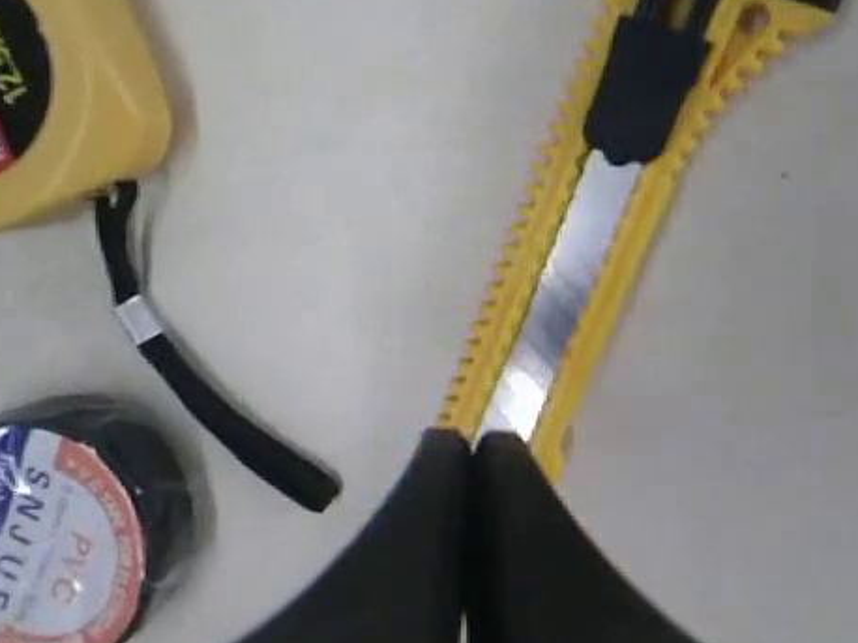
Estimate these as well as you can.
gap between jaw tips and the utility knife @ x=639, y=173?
7.7 centimetres
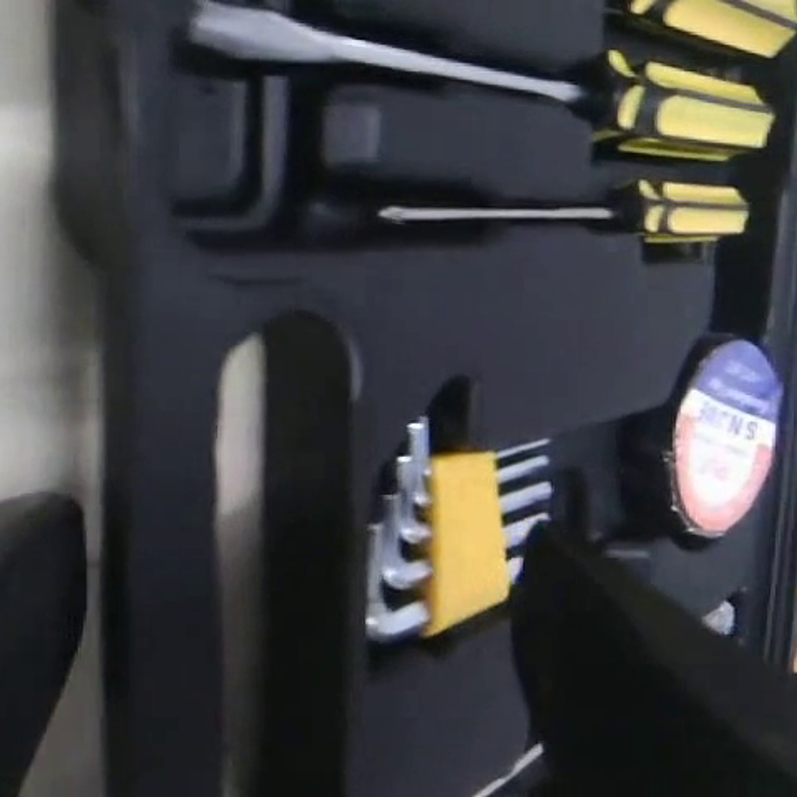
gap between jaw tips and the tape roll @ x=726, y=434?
14.4 centimetres
